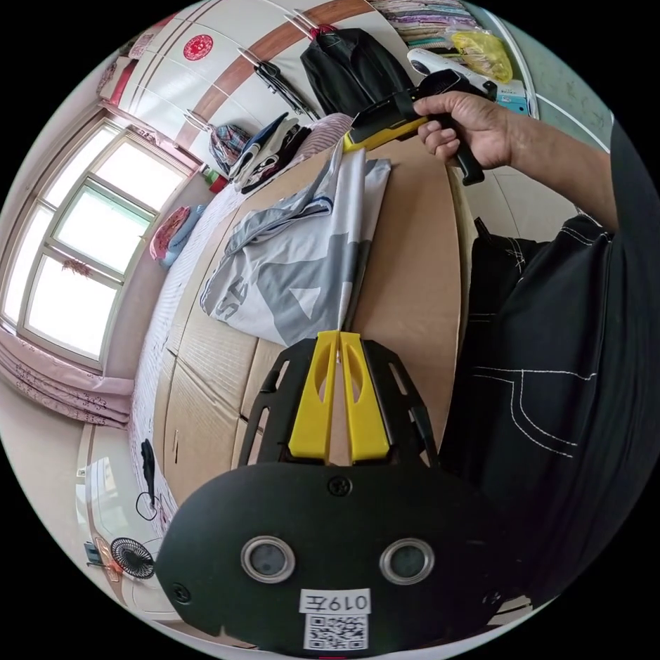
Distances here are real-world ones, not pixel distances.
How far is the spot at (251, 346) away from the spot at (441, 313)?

322 mm

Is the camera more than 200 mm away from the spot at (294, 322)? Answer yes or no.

Yes

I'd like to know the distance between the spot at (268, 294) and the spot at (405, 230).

258 mm

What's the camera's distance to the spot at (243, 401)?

327 mm

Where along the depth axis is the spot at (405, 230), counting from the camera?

254 mm

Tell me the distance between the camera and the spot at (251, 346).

360 mm

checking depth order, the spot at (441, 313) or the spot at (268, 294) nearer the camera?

The spot at (441, 313)

